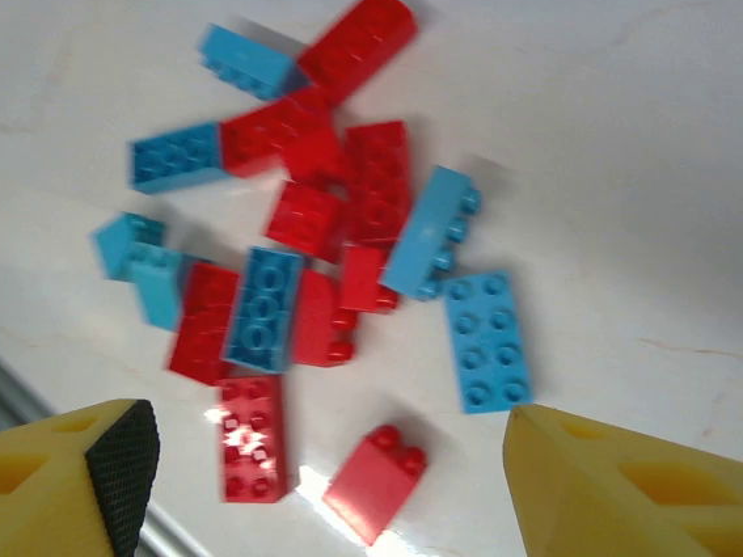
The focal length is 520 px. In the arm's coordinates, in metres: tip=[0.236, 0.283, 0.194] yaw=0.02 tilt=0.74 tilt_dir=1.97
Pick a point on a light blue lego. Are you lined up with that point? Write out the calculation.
Light blue lego: at (435, 226)
Going straight down, the gripper lands at: (441, 377)
Gap right in the picture ~ 0.004 m
Gap up in the picture ~ 0.072 m
Picture right, in the arm's axes = (cos(yaw), sin(yaw)) = (cos(0.02), sin(0.02)) = (1.000, 0.020)
Picture up, in the arm's axes = (-sin(yaw), cos(yaw)) = (-0.020, 1.000)
Move = gap right * picture right + gap up * picture up = 0.004 * (1.000, 0.020) + 0.072 * (-0.020, 1.000) = (0.003, 0.072) m
Goal = tip + move = (0.236, 0.283) + (0.003, 0.072) = (0.239, 0.355) m
Length of the move = sqrt(0.003**2 + 0.072**2) = 0.072 m
Lined up (within 0.02 m)? 0.072 >= 0.02, so no
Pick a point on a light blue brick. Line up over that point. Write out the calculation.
Light blue brick: at (182, 157)
Going straight down, the gripper lands at: (441, 377)
Gap right in the picture ~ -0.148 m
Gap up in the picture ~ 0.130 m
Picture right, in the arm's axes = (cos(yaw), sin(yaw)) = (cos(0.02), sin(0.02)) = (1.000, 0.020)
Picture up, in the arm's axes = (-sin(yaw), cos(yaw)) = (-0.020, 1.000)
Move = gap right * picture right + gap up * picture up = -0.148 * (1.000, 0.020) + 0.130 * (-0.020, 1.000) = (-0.151, 0.127) m
Goal = tip + move = (0.236, 0.283) + (-0.151, 0.127) = (0.085, 0.410) m
Length of the move = sqrt((-0.151)**2 + 0.127**2) = 0.197 m
Lined up before moving (within 0.02 m)? 0.197 >= 0.02, so no
